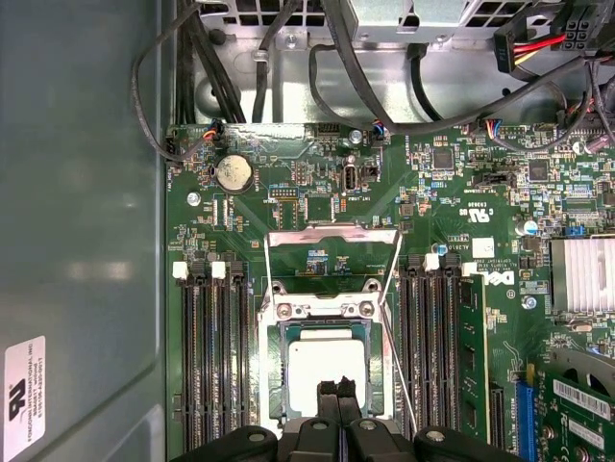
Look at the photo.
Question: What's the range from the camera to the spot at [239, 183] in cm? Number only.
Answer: 21.5

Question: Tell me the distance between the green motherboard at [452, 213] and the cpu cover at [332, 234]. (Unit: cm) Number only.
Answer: 7.2

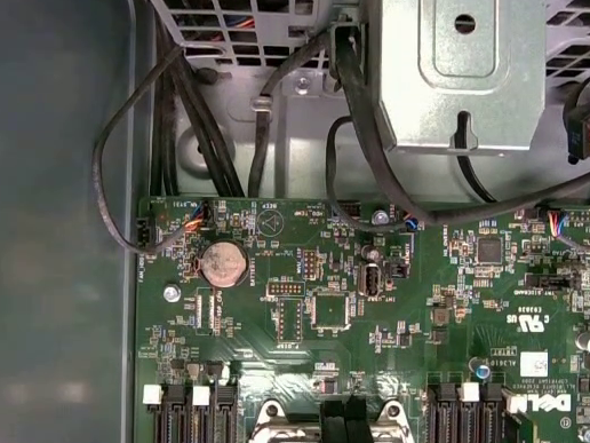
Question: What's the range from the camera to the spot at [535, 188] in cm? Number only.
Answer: 22.3

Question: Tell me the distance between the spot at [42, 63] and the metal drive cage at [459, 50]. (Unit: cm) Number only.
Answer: 12.2

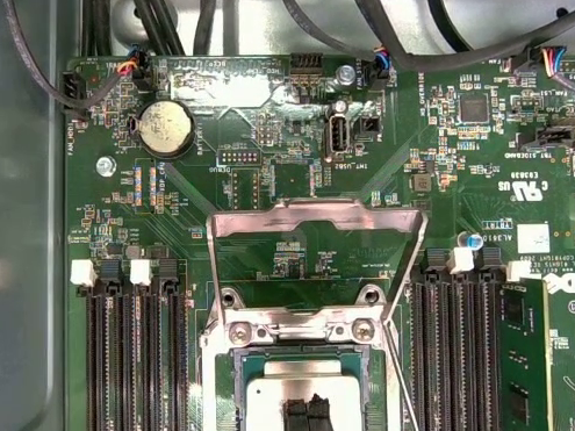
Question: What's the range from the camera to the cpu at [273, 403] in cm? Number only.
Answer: 16.7

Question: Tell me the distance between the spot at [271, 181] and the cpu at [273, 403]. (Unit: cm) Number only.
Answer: 8.3

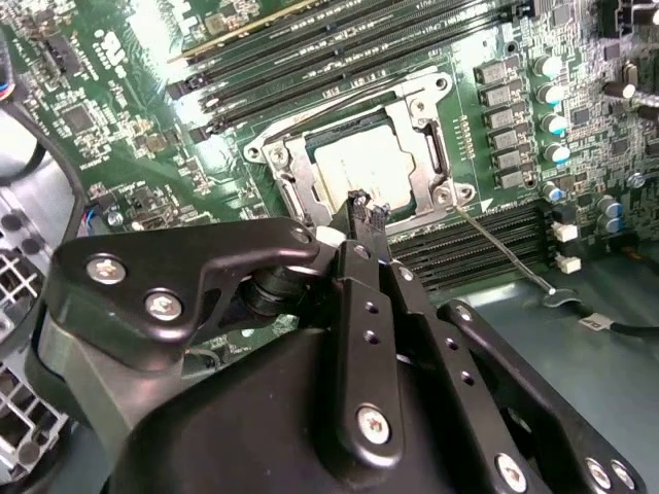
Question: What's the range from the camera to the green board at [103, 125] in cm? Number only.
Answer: 19.8

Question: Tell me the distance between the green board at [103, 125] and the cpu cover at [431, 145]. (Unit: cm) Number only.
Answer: 15.9

